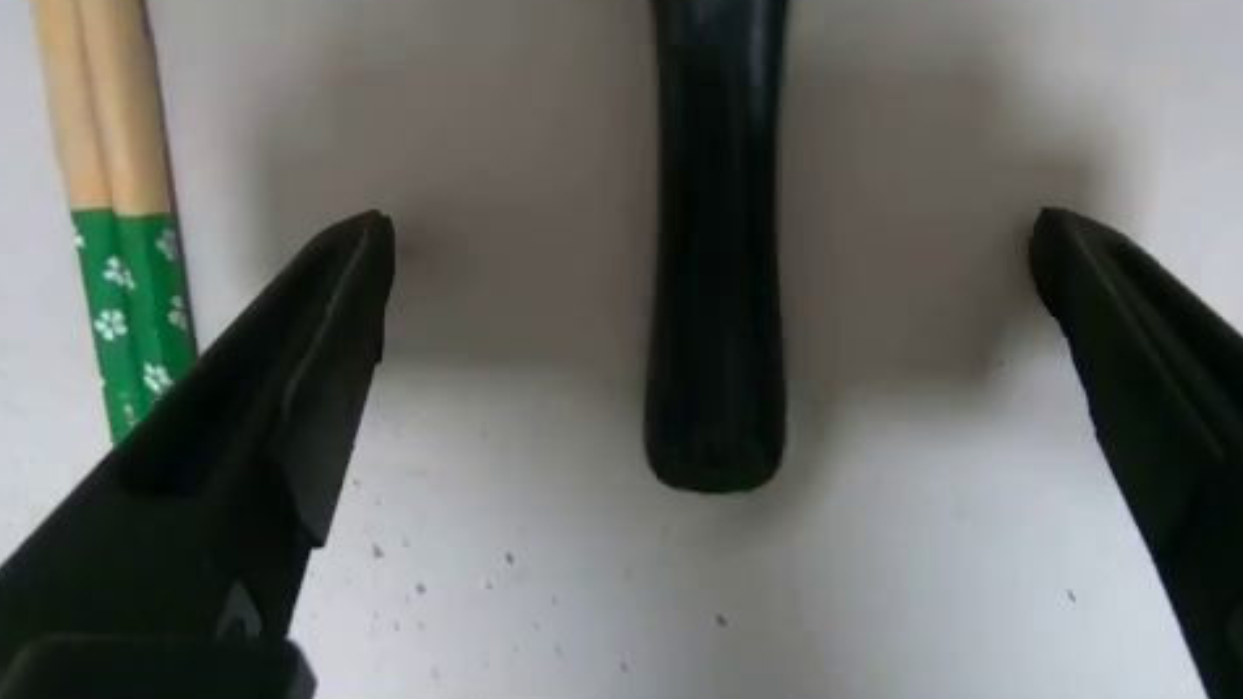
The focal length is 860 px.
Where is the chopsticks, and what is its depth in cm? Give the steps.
Location: (95, 82)
Edge pixels: (50, 119), (161, 100)
Size in pixels = √((161 - 50)² + (119 - 100)²) = 113 px
Real size ≈ 1.5 cm
Depth = focal length × real size / size in pixels = 860 × 1.5 / 113 = 11.4 cm
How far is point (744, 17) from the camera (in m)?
0.107
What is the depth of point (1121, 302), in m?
0.099
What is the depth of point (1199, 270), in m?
0.127
